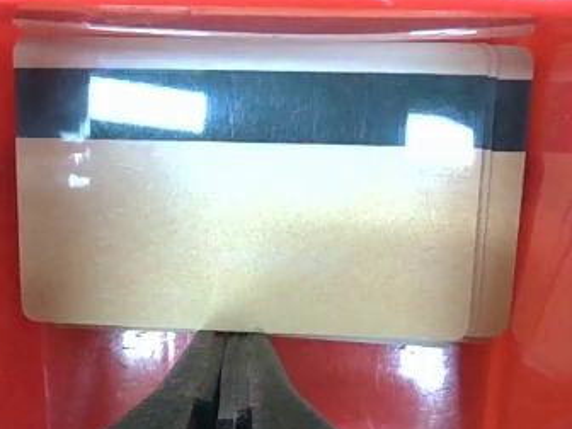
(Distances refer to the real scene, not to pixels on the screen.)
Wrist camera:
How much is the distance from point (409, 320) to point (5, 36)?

8.6cm

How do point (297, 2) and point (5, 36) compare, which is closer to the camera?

Point (297, 2)

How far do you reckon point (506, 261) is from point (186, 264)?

5.6cm

